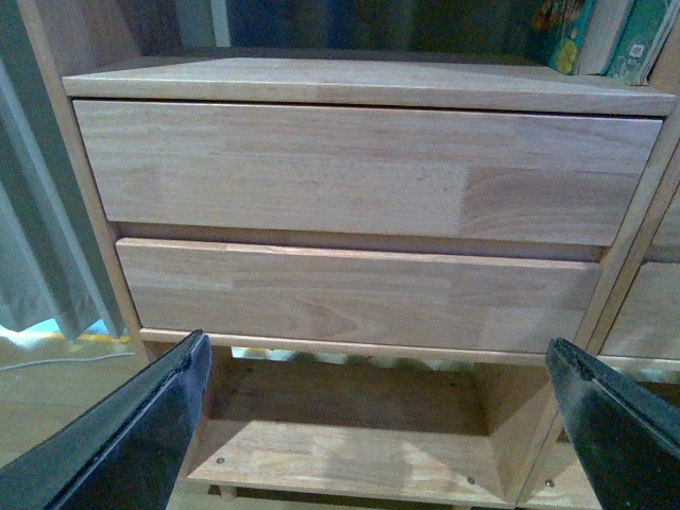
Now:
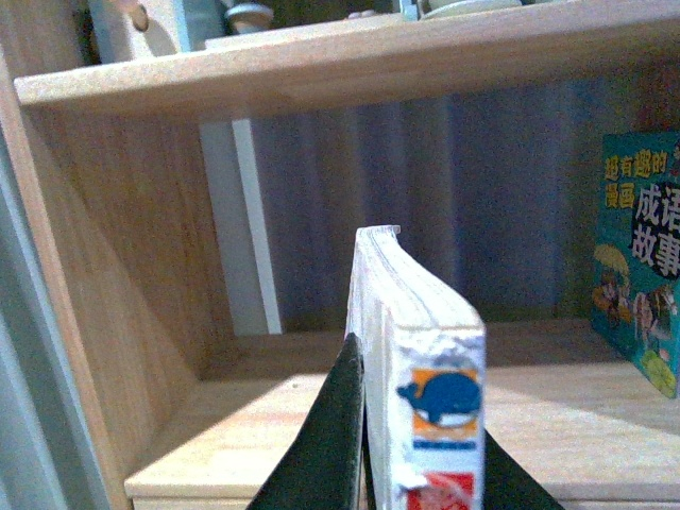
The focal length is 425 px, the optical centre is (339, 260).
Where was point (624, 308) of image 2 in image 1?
[554, 13]
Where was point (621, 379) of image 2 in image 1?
[533, 70]
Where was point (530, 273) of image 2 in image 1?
[483, 17]
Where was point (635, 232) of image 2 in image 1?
out of view
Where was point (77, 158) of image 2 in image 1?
out of view
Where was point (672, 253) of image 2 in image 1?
out of view
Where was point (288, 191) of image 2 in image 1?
out of view
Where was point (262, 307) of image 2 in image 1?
[213, 31]
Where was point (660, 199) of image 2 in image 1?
out of view
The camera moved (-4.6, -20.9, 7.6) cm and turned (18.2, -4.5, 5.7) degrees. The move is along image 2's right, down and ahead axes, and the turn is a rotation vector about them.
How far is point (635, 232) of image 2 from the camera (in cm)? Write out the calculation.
Match in image 1: out of view, so can't triangulate
Depth by eye ≈ 44.6 cm
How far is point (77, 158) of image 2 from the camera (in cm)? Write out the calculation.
Match in image 1: out of view, so can't triangulate
Depth by eye ≈ 32.5 cm
